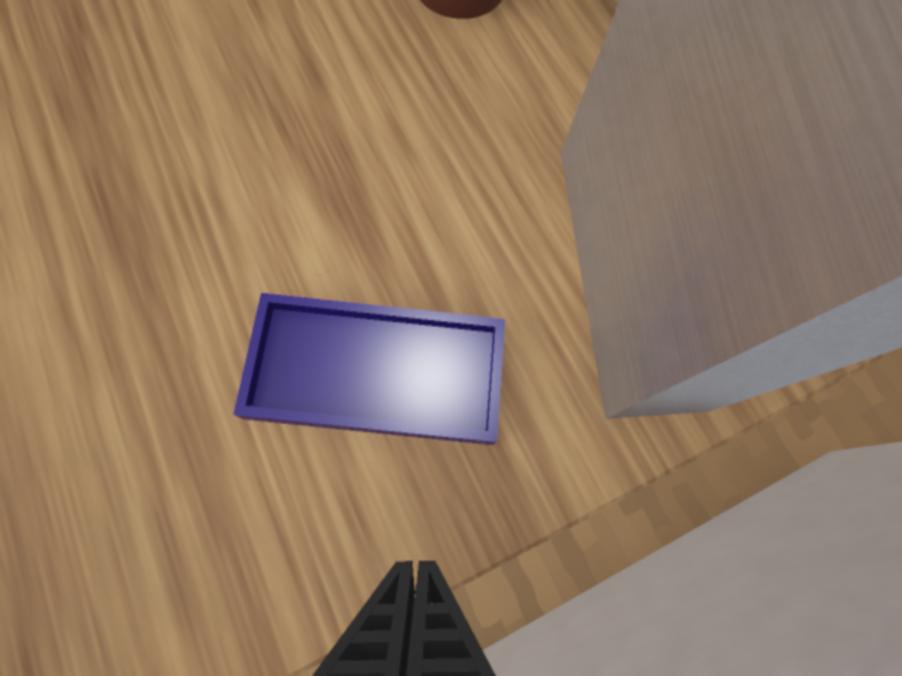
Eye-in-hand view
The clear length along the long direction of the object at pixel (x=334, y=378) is 3.6 inches.
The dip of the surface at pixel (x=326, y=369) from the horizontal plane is 0 deg.
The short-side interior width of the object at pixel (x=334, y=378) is 1.6 inches.
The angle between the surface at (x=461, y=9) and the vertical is 23 deg.
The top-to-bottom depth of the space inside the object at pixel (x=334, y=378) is 0.3 inches.
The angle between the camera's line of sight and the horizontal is 72 deg.
